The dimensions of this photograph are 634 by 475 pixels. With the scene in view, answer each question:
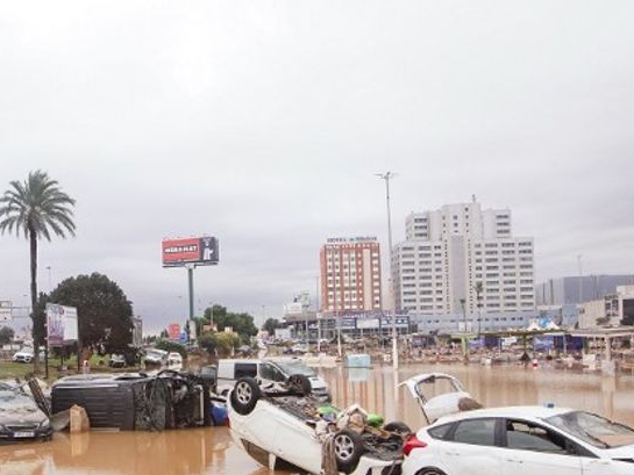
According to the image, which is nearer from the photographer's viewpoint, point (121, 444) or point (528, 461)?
point (528, 461)

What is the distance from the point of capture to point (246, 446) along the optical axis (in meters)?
16.0

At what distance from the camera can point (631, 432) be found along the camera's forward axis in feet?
42.5

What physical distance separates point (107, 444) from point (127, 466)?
160 inches

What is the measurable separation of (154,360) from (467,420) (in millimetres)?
48878

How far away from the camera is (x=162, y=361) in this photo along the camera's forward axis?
5803 centimetres

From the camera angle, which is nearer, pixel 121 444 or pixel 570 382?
pixel 121 444

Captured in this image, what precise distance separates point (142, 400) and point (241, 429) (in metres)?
9.23

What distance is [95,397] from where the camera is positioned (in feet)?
80.4

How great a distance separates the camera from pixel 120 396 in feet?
80.0

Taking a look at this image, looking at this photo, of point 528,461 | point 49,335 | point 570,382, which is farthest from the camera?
point 49,335

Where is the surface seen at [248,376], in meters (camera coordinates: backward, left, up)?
(-30.39, 2.57, -5.10)

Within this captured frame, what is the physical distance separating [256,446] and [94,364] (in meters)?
52.6

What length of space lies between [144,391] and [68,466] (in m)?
6.89

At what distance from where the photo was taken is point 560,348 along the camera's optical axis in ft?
276

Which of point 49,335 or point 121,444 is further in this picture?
point 49,335

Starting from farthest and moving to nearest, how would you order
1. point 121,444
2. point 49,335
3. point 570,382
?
point 49,335, point 570,382, point 121,444

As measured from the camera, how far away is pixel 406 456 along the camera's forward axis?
13.8 metres

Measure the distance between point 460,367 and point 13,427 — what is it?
46689 mm

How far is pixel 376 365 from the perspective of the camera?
7610 centimetres

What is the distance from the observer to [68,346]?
64.1 metres

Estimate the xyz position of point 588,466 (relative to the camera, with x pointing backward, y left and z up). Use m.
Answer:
(-11.85, -3.42, -3.01)

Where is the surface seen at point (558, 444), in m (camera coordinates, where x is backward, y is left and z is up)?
(-12.25, -3.17, -2.83)
